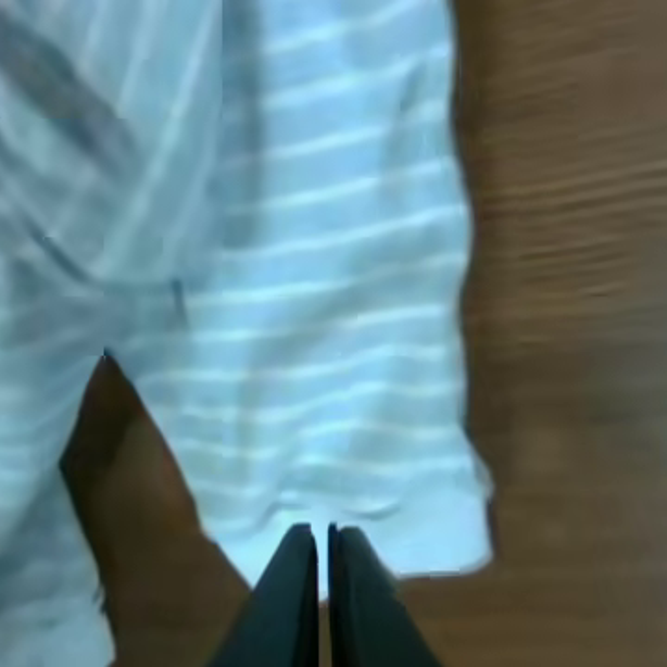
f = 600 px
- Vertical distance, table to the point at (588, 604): 0.000 m.
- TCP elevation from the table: 0.060 m.
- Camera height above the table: 0.133 m.
